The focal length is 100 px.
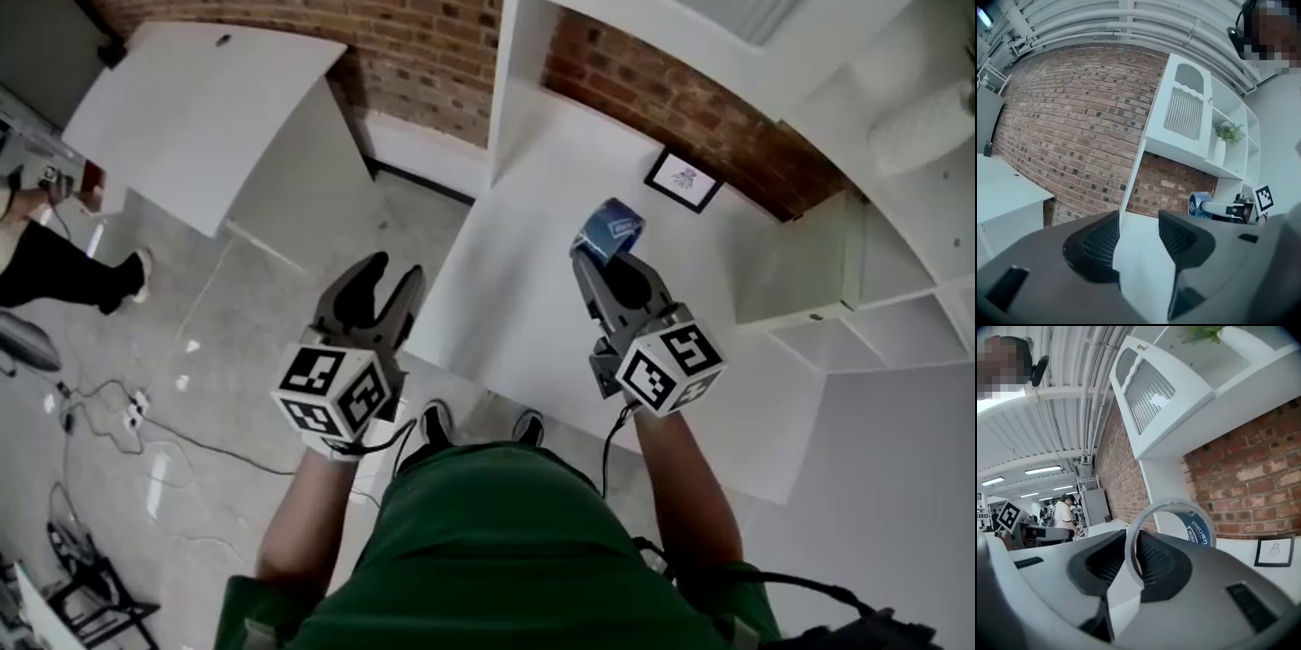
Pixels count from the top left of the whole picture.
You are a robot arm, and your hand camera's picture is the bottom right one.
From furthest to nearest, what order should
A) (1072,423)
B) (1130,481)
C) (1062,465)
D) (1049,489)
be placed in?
(1049,489)
(1062,465)
(1072,423)
(1130,481)

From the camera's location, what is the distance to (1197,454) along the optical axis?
1.480 feet

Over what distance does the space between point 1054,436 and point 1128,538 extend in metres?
2.937

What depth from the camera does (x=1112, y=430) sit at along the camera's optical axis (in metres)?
1.362

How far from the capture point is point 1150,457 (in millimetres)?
362

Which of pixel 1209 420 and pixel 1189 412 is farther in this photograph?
pixel 1209 420

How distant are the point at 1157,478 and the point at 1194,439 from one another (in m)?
0.203

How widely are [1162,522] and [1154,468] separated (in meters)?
0.214

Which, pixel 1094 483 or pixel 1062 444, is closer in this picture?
pixel 1062 444

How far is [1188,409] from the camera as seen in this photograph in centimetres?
14.9

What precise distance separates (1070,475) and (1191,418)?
4748 millimetres

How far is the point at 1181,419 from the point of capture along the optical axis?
0.174 metres

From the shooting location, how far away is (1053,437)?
1.671 m

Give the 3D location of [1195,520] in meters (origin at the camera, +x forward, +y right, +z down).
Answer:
(0.115, 0.075, 0.043)

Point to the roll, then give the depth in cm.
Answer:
(1200, 530), 11.4 cm

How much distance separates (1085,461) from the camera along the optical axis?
2959 millimetres

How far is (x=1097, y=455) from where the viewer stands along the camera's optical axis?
2683mm

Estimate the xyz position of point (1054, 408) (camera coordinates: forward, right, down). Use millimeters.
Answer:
(1040, -1546, -1496)
